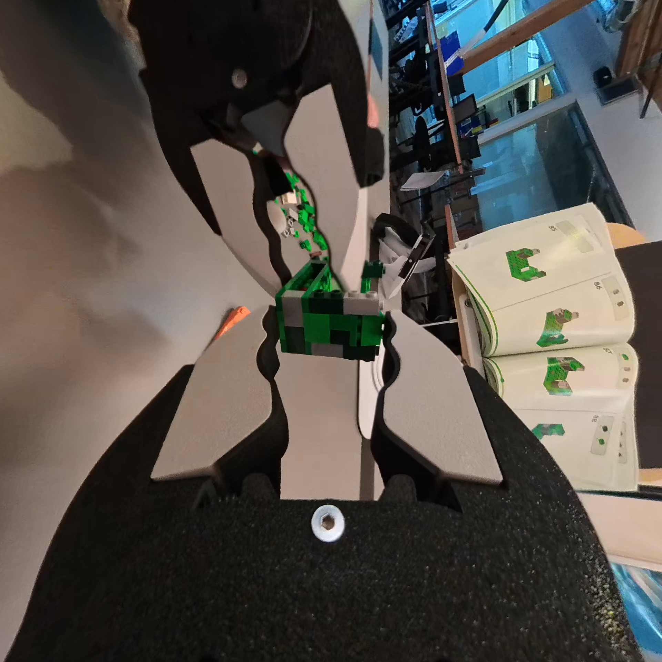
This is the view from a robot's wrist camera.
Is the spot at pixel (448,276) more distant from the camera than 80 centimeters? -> yes
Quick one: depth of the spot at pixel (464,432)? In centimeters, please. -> 7.0 centimeters
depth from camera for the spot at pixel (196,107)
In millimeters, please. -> 119 millimeters
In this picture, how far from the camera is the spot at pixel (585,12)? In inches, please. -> 175.1 inches
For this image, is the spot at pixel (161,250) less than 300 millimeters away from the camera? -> yes
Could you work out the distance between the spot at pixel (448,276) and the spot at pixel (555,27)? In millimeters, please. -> 6294 millimeters
